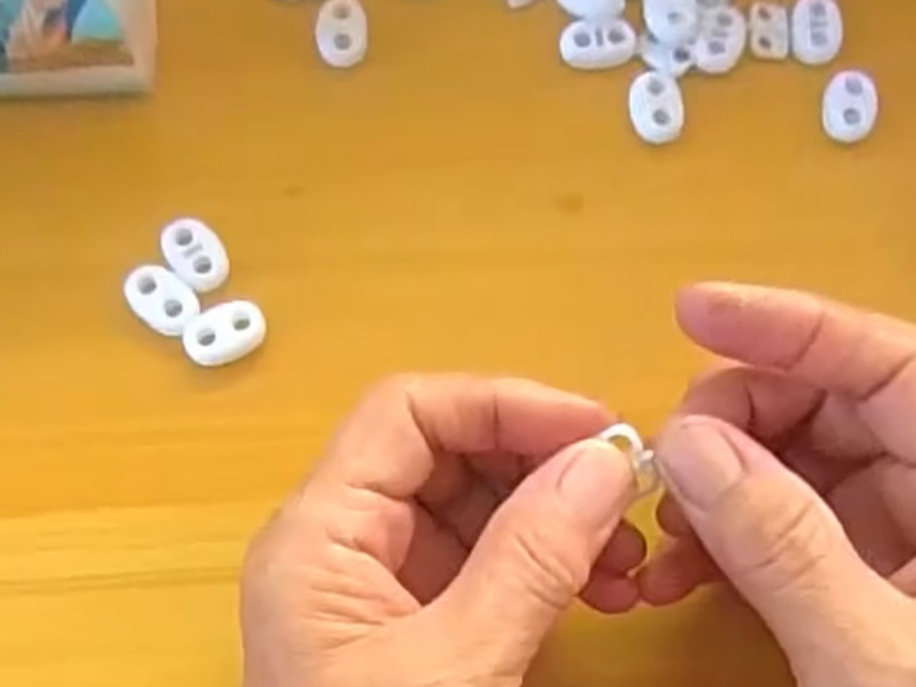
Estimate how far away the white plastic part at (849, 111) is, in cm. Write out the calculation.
Edges: (850, 69), (849, 144)
Physical size: about 2.3 cm
Apparent size = sqrt((850 - 849)^2 + (144 - 69)^2) = 75 px
Focal length: about 1050 px
Depth = focal length * physical size / apparent size = 1050 * 2.3 / 75 = 32.2 cm
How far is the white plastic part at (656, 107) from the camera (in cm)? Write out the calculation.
Edges: (654, 70), (654, 145)
Physical size: about 2.2 cm
Apparent size = 145 - 70 = 75 px
Depth = focal length * physical size / apparent size = 1050 * 2.2 / 75 = 30.8 cm
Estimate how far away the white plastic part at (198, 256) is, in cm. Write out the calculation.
Edges: (197, 218), (197, 293)
Physical size: about 2.1 cm
Apparent size = 293 - 218 = 75 px
Depth = focal length * physical size / apparent size = 1050 * 2.1 / 75 = 29.4 cm
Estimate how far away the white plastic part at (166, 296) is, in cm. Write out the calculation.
Edges: (128, 274), (189, 322)
Physical size: about 2.2 cm
Apparent size = sqrt((189 - 128)^2 + (322 - 274)^2) = 78 px
Depth = focal length * physical size / apparent size = 1050 * 2.2 / 78 = 29.6 cm
